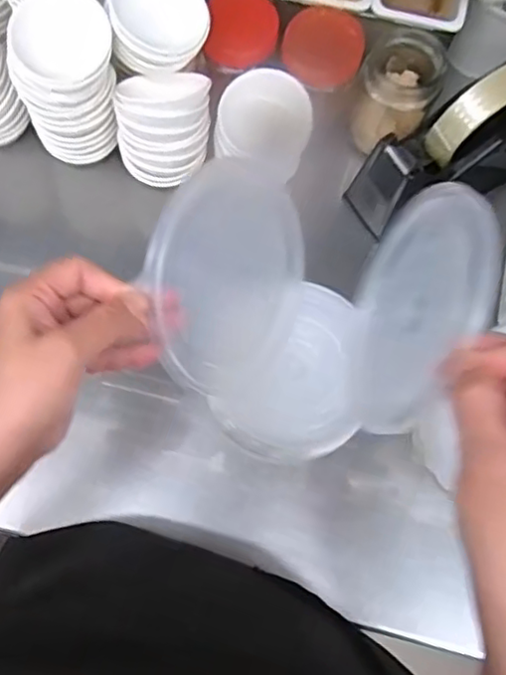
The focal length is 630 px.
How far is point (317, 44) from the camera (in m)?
0.499
